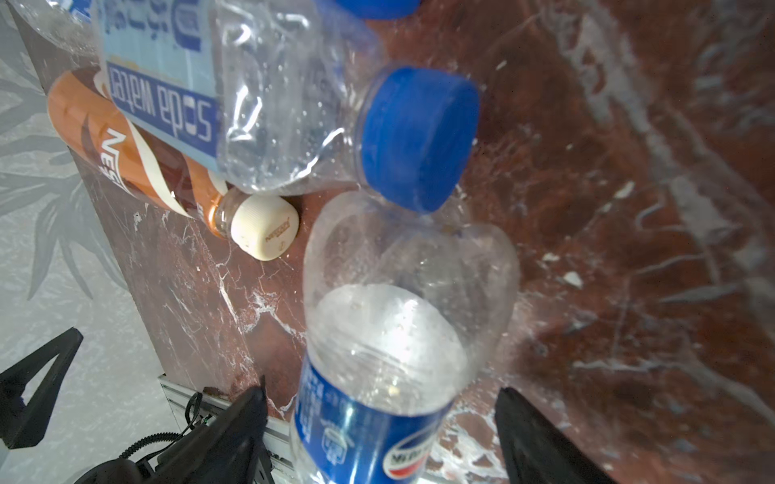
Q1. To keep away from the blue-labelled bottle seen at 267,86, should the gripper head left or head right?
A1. Right

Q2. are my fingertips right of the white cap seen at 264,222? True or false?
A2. True

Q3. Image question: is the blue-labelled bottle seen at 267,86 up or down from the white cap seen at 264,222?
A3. Up

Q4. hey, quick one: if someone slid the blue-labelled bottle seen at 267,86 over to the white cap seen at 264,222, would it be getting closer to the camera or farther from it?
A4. Farther

